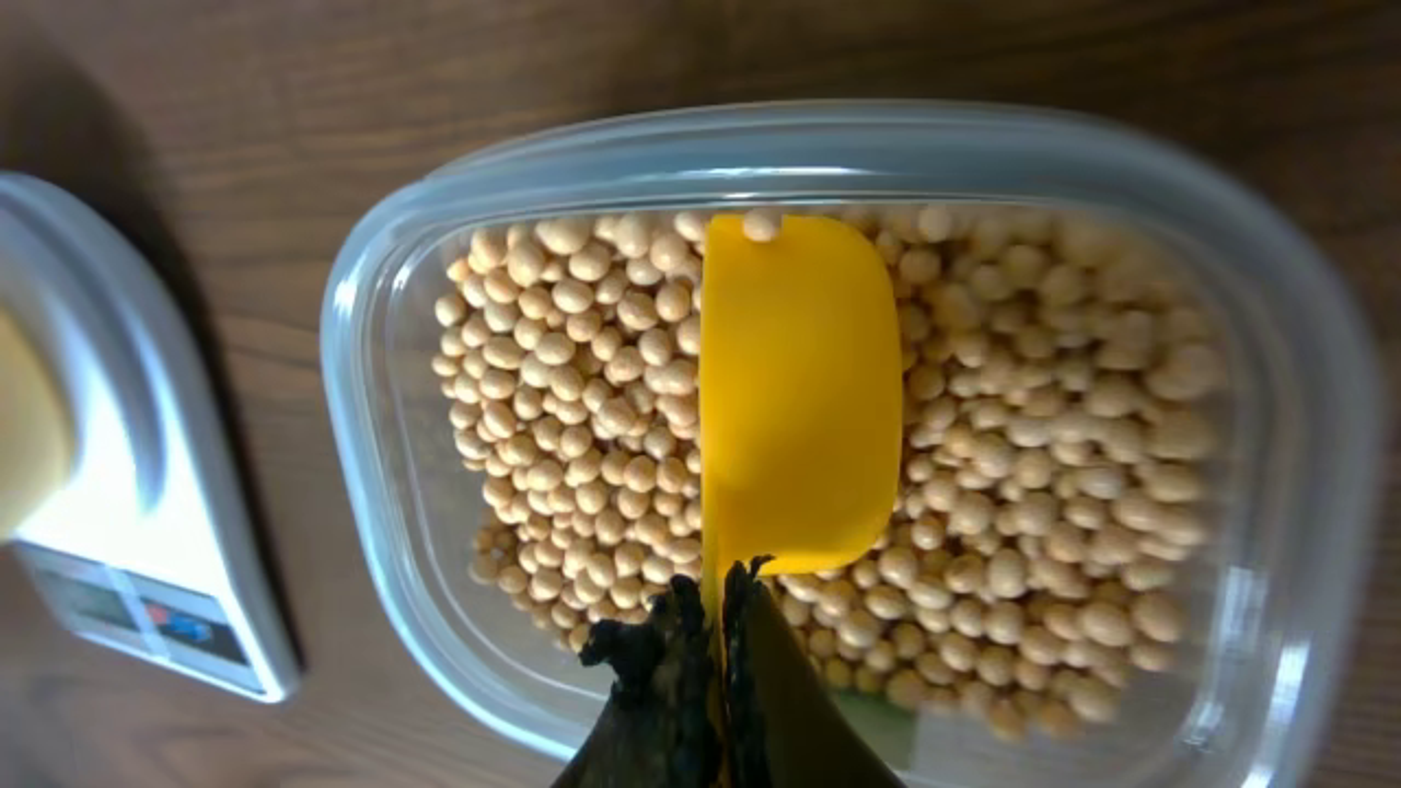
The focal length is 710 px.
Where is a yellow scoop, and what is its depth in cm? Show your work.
Position in the image: (800, 329)
Endpoints: (800, 217), (800, 572)
Apparent span = 572 - 217 = 355 px
Physical span ≈ 5.5 cm
Distance from the camera = focal length · physical span / apparent span = 710 · 5.5 / 355 = 11.0 cm
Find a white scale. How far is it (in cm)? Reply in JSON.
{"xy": [139, 554], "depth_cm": 29.1}
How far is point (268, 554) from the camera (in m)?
0.295
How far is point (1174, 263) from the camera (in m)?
0.091
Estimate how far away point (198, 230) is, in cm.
24.9
